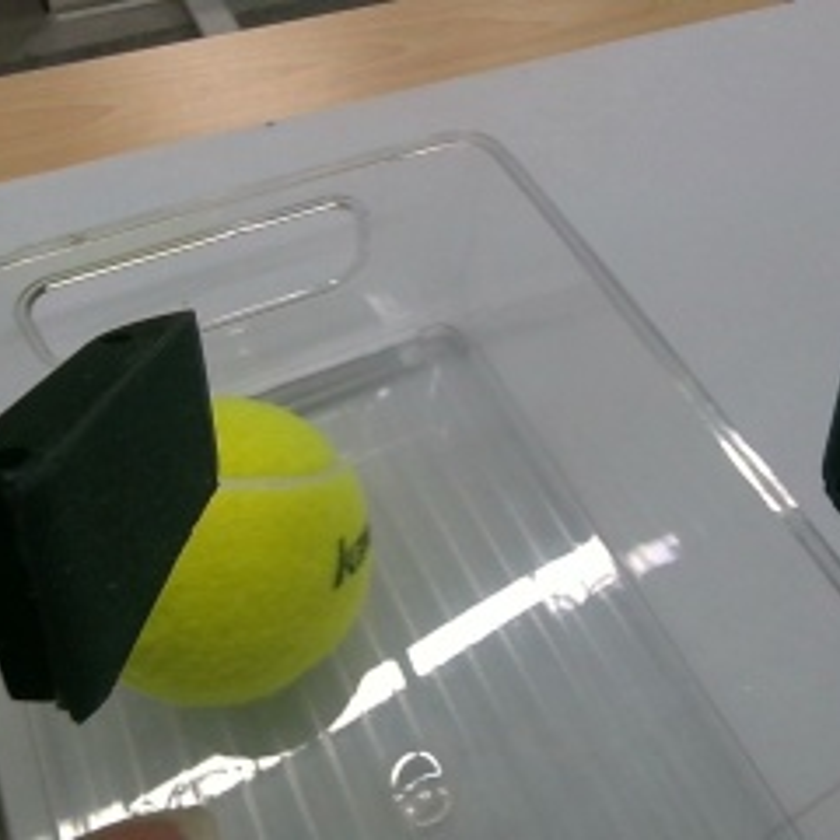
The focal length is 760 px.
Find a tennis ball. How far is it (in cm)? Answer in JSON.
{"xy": [267, 568], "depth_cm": 14.5}
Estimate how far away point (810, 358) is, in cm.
26.6
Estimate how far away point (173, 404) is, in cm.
8.9
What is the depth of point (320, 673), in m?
0.19
